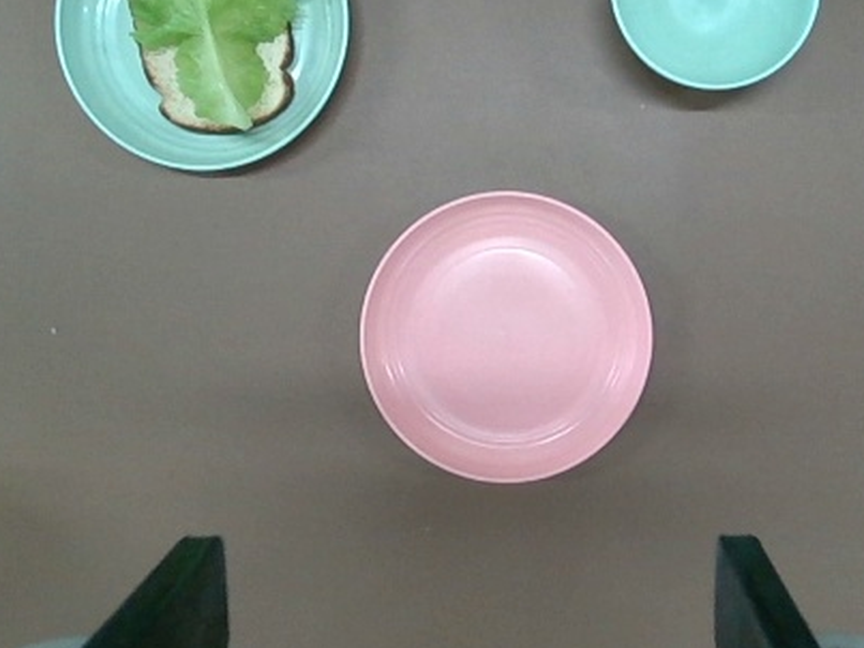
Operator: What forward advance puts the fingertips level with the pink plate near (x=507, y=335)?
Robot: 0.418 m.
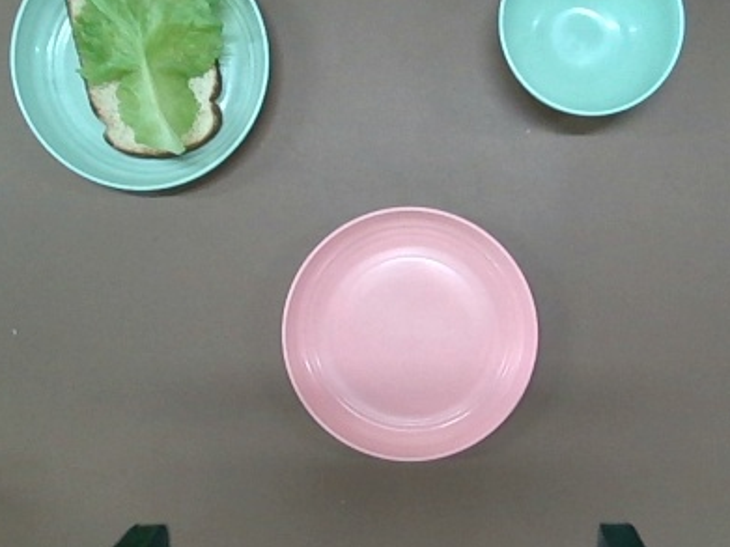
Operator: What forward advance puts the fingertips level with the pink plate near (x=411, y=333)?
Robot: 0.416 m.
